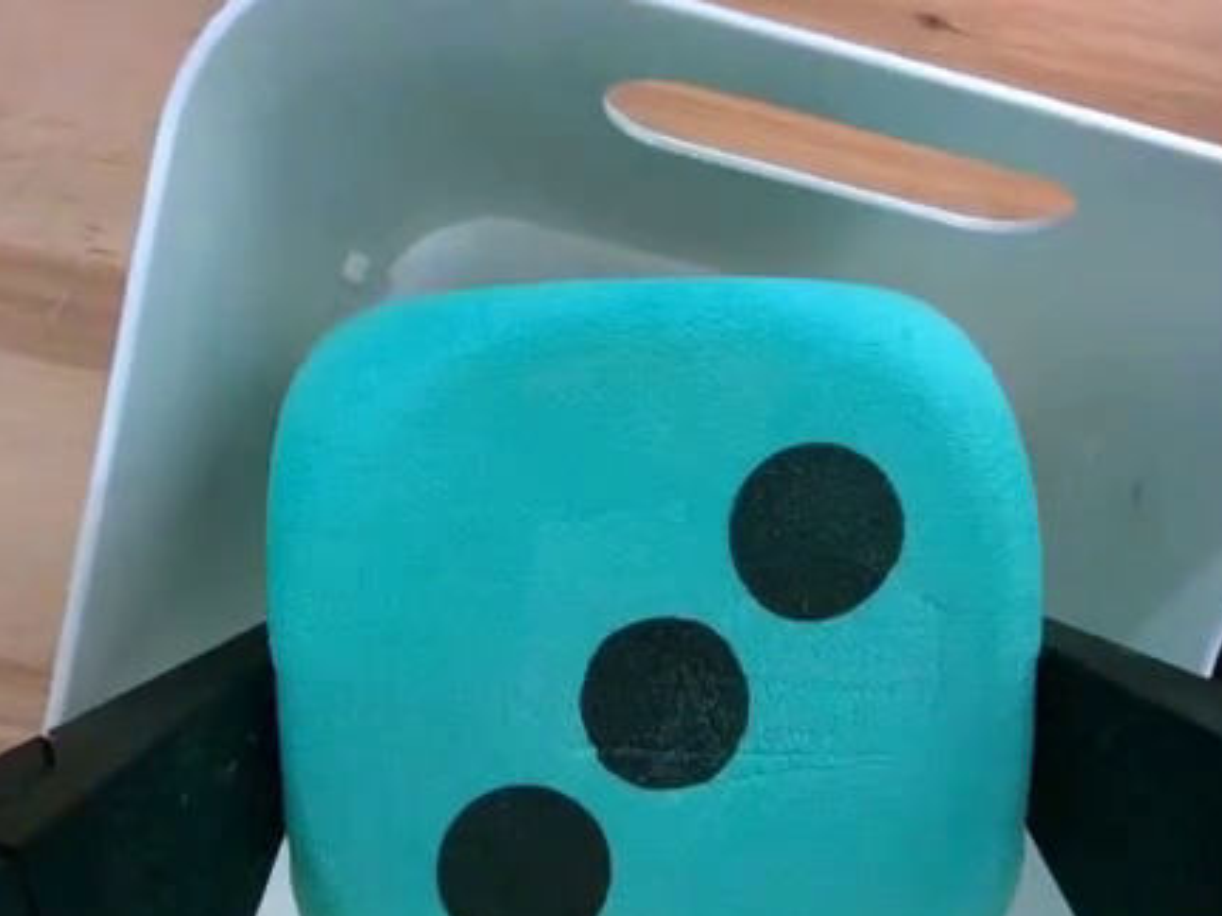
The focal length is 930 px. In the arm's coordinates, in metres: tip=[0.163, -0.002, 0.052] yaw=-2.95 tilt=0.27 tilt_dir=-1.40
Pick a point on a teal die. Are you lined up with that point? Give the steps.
Teal die: pixel (653, 625)
Going straight down, the gripper lands at: (668, 663)
Error right in the image ≈ -0.003 m
Error up in the image ≈ 0.009 m
Image right, in the arm's axes = (cos(yaw), sin(yaw)) = (cos(-2.95), sin(-2.95)) = (-0.982, -0.190)
Image up, in the arm's axes = (-sin(yaw), cos(yaw)) = (0.190, -0.982)
Move = error right * image right + error up * image up = -0.003 * (-0.982, -0.190) + 0.009 * (0.190, -0.982) = (0.005, -0.008) m
Goal = tip + move = (0.163, -0.002) + (0.005, -0.008) = (0.168, -0.010) m
Distance to move = sqrt(0.005^2 + (-0.008)^2) = 0.009 m
Lined up (within 0.02 m)? 0.009 < 0.02, so yes
